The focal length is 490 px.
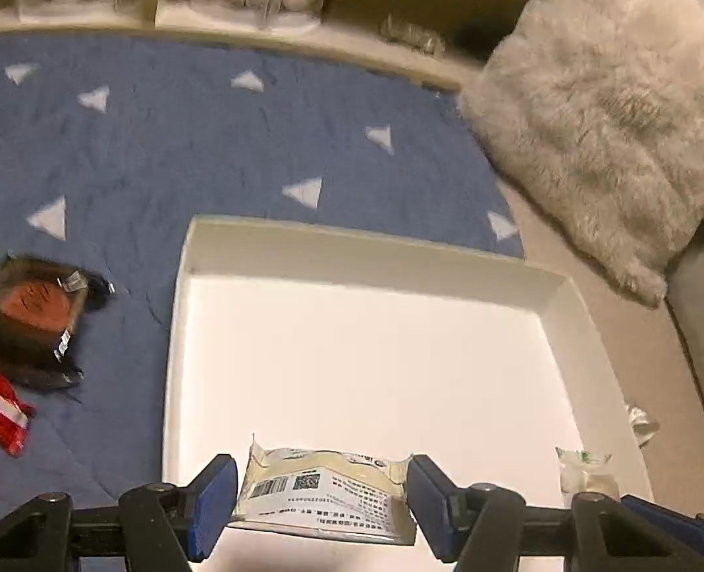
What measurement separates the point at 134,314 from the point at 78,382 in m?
0.06

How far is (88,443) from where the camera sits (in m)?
0.25

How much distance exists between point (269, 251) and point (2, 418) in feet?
0.69

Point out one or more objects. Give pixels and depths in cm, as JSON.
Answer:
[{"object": "cream snack packet", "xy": [324, 494], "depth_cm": 13.5}, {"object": "dark packet", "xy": [38, 319], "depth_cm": 25.4}, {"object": "fluffy beige pillow", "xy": [627, 102], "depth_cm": 44.7}, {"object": "low shelf", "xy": [166, 23], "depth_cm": 52.0}, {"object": "shallow white box", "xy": [575, 306], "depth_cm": 39.9}]

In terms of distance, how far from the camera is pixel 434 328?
1.258 ft

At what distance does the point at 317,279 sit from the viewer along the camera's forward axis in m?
0.37

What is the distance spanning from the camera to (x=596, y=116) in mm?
477

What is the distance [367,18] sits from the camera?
2.348ft

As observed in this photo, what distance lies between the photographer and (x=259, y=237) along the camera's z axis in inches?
13.14

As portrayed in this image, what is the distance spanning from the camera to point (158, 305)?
0.32 metres

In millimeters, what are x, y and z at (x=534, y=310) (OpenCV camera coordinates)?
(169, 19, 435)

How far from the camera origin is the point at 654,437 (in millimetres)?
427

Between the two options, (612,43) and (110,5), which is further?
(110,5)

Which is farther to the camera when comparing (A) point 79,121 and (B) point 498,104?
(B) point 498,104

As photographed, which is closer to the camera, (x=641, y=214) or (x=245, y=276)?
(x=245, y=276)

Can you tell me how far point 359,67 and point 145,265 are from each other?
1.393ft

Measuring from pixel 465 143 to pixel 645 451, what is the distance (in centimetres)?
39.5

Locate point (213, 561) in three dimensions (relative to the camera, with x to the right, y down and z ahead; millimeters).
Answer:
(-73, 146, 226)
